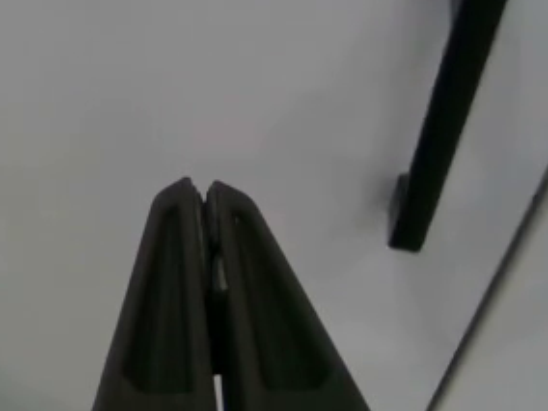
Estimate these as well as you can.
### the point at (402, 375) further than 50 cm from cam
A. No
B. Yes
A. No

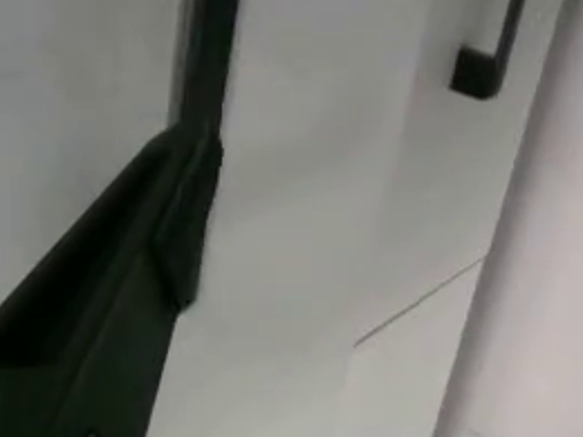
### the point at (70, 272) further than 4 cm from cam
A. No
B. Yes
B. Yes

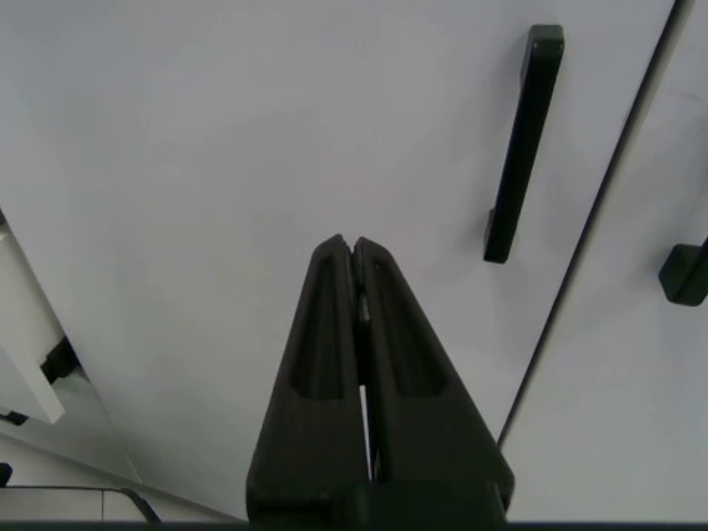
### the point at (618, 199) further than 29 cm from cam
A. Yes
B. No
B. No

